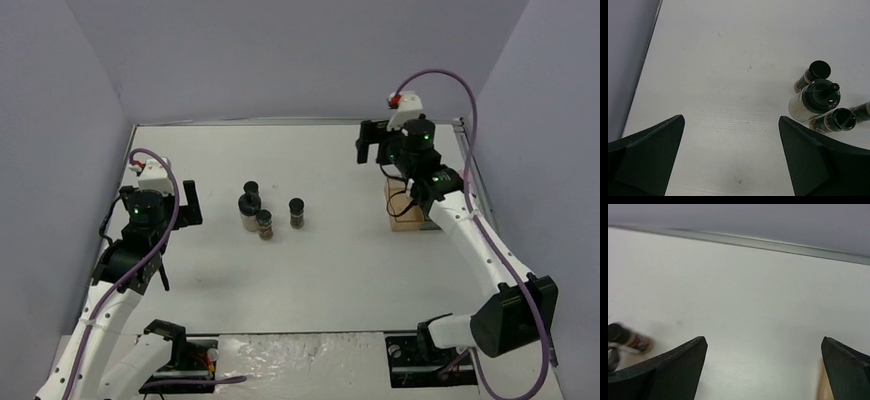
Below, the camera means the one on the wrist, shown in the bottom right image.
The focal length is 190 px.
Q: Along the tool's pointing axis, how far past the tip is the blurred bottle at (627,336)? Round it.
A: 0.14 metres
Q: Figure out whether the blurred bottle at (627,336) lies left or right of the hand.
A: Left
